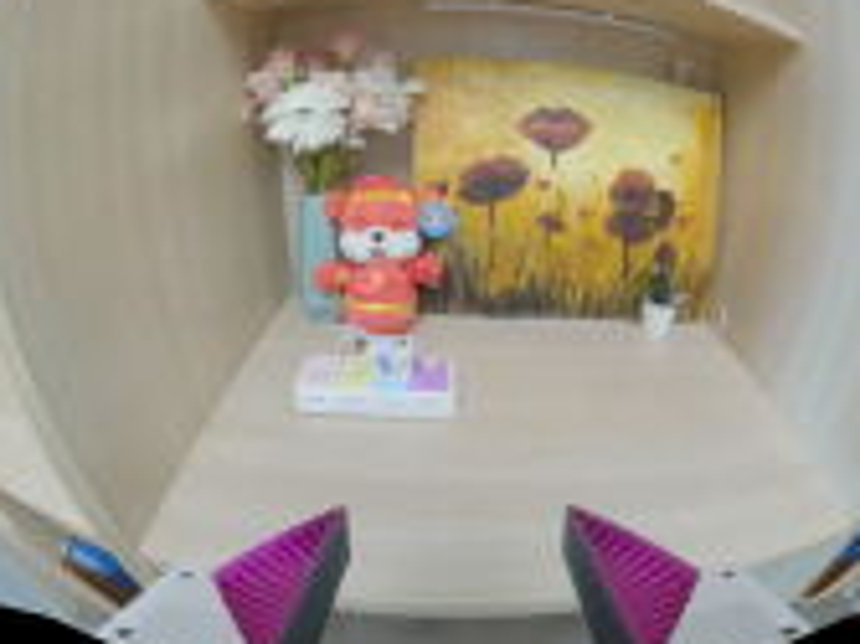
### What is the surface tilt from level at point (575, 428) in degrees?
0

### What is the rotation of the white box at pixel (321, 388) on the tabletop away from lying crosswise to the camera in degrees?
3

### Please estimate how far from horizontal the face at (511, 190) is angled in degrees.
78

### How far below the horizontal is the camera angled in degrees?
29

